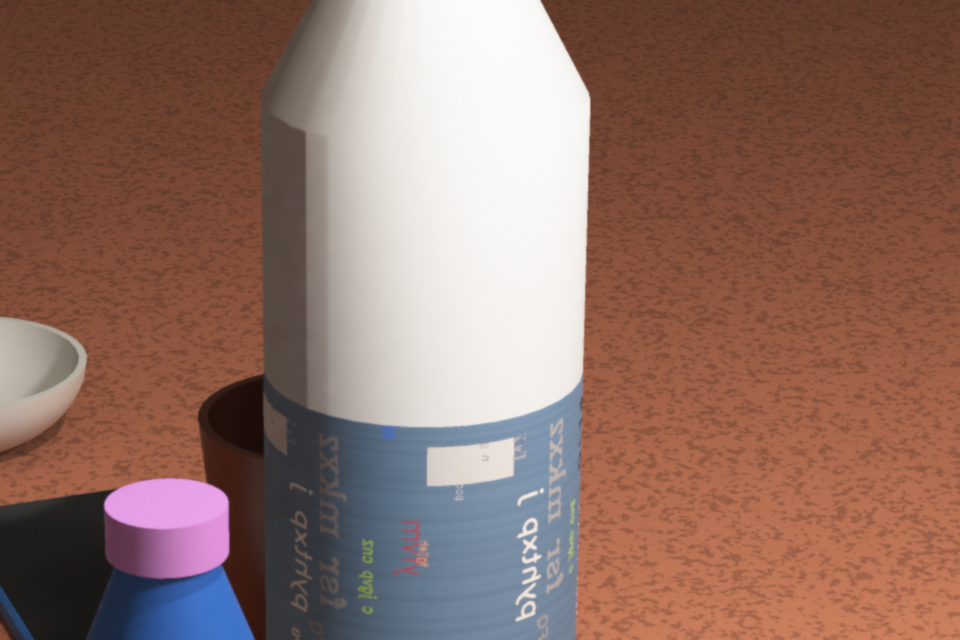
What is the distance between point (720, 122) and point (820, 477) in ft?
1.49

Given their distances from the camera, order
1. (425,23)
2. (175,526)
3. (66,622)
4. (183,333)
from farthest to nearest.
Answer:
(183,333), (66,622), (425,23), (175,526)

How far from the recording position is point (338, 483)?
0.84m

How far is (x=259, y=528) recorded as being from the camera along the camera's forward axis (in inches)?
37.13

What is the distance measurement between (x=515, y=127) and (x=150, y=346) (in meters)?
0.53

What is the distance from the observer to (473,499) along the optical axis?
84.3 cm

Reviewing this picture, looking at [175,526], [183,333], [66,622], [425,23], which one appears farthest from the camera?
[183,333]

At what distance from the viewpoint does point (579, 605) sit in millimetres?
1090

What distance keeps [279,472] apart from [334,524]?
24 mm

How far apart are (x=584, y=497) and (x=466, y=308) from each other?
0.36 metres

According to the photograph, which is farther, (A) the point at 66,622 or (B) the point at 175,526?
(A) the point at 66,622

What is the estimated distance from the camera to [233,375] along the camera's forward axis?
50.59 inches

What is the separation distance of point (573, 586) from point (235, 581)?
125mm

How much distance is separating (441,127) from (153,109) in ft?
2.75

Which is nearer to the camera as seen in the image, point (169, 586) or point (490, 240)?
point (169, 586)

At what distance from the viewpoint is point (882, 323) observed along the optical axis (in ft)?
4.43

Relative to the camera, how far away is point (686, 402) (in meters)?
1.26

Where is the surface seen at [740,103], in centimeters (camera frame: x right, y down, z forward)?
(13.6, -11.3, 165.4)

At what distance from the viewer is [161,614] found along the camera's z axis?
764 mm

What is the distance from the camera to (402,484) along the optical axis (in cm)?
84.0

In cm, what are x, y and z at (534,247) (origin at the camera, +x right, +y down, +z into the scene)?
(1.4, -1.9, 82.8)

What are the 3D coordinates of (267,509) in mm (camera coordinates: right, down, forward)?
(-59, 52, 878)

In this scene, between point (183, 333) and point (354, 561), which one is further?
point (183, 333)
